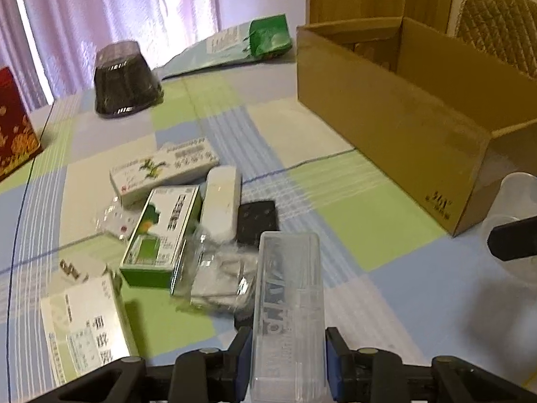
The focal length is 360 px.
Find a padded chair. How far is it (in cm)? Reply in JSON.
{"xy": [529, 42], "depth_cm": 62.4}
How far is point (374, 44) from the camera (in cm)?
51.4
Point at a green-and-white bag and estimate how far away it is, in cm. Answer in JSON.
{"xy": [241, 42], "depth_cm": 60.9}
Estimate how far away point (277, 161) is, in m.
0.438
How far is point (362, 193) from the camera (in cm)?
40.0
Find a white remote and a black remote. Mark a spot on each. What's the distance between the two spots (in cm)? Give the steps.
White remote: at (222, 196), depth ≈ 37.9 cm
Black remote: at (256, 220), depth ≈ 35.5 cm
Offset across the image ≈ 4.8 cm
Depth offset = 37.9 - 35.5 = 2.4 cm
Straight-line distance = sqrt(offset across the image^2 + depth offset^2) = sqrt(4.8^2 + 2.4^2) = 5.4 cm
